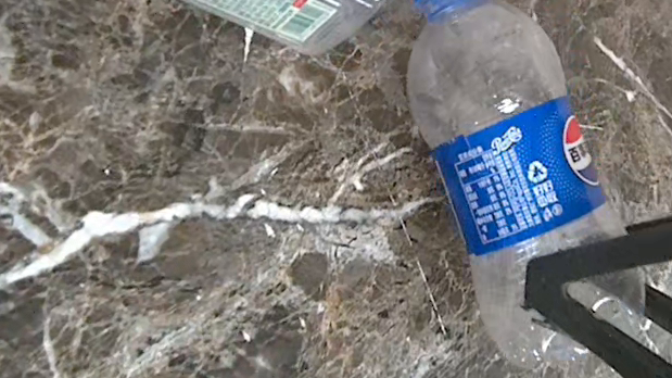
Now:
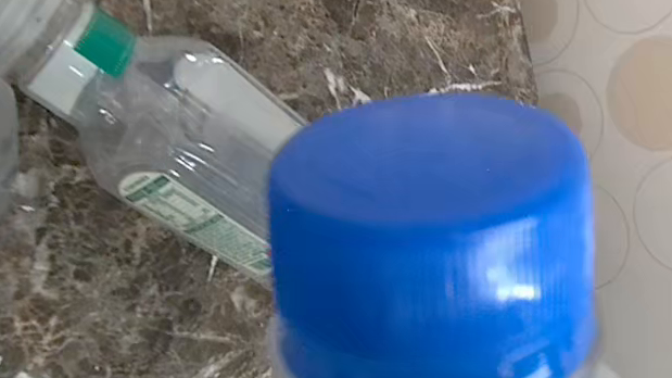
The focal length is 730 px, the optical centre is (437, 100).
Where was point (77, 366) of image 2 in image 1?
[79, 171]
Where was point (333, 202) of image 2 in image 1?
moved
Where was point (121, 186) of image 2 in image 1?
out of view
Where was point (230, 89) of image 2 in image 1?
out of view
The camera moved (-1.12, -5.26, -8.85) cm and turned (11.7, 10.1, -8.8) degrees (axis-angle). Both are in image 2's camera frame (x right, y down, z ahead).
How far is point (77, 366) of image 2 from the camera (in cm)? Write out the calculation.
In image 1: (79, 171)
Lens distortion: small, but non-square pixels can throw off triangulation
Estimated depth ≈ 27.8 cm
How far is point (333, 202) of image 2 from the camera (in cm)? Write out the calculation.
In image 1: it moved, so can't triangulate
Estimated depth ≈ 6.3 cm
